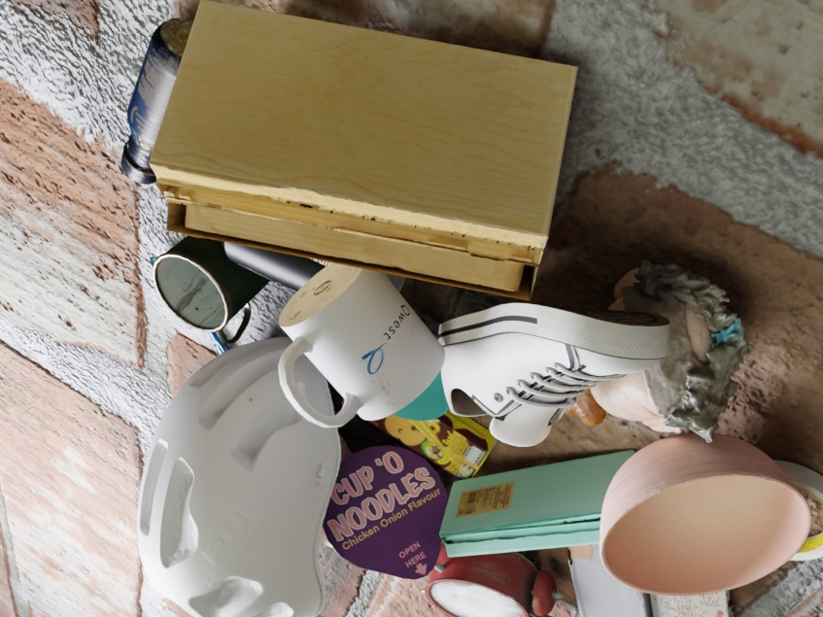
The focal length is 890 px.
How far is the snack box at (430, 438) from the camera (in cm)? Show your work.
Edges: (349, 423), (486, 460)
Real size across the view ≈ 13.6 cm
Size in the image = √((486 − 349)² + (460 − 423)²) = 142 px
Depth = focal length × real size ÷ size in the image = 890 × 13.6 ÷ 142 = 85.2 cm
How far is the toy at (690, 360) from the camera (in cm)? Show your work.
Edges: (697, 275), (642, 425)
Real size across the view ≈ 11.7 cm
Size in the image = √((697 − 642)² + (425 − 275)²) = 160 px
Depth = focal length × real size ÷ size in the image = 890 × 11.7 ÷ 160 = 65.1 cm
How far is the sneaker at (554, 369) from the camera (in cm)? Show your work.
Edges: (439, 343), (669, 343)
Real size across the view ≈ 16.4 cm
Size in the image = 669 − 439 = 230 px
Depth = focal length × real size ÷ size in the image = 890 × 16.4 ÷ 230 = 63.5 cm
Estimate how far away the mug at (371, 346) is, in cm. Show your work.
Edges: (280, 355), (444, 355)
Real size across the view ≈ 12.1 cm
Size in the image = 444 − 280 = 164 px
Depth = focal length × real size ÷ size in the image = 890 × 12.1 ÷ 164 = 65.7 cm
